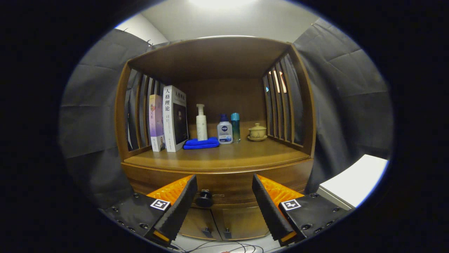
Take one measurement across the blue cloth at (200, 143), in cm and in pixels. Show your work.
Actual span ≈ 13.4 cm
Edge pixels: (184, 145), (218, 141)
Span in pixels = √((218 − 184)² + (145 − 141)²) = 34 px
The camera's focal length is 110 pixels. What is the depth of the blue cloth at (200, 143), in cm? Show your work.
Depth = focal length × actual span / span in pixels = 110 × 13.4 / 34 = 43.4 cm
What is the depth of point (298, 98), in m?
0.938
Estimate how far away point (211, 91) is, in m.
0.574
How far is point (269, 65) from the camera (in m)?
0.390
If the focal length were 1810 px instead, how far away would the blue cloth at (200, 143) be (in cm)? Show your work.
Depth = focal length × actual span / span in pixels = 1810 × 13.4 / 34 = 713.4 cm
